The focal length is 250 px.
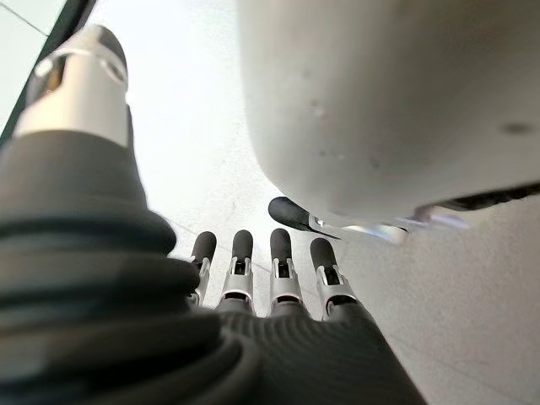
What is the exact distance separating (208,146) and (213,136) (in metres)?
0.026

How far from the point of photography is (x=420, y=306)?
46.0 centimetres

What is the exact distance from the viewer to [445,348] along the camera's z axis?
45.9 cm

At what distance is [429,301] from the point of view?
46.0 cm

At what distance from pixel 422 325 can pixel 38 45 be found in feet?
3.287

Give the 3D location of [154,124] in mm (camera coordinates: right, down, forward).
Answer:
(-222, -191, 591)

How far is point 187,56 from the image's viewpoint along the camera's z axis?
599mm

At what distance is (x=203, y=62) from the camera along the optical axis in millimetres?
592

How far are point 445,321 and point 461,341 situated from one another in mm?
48

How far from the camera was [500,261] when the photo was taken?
45.7 centimetres

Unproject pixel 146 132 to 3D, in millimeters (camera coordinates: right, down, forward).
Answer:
(-242, -173, 591)

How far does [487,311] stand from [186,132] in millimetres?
708

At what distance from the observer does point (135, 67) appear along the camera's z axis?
598mm

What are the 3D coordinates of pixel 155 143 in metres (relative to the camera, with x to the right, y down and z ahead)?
(-0.220, -0.147, 0.589)

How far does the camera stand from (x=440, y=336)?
1.510 ft

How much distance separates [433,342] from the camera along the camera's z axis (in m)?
0.460
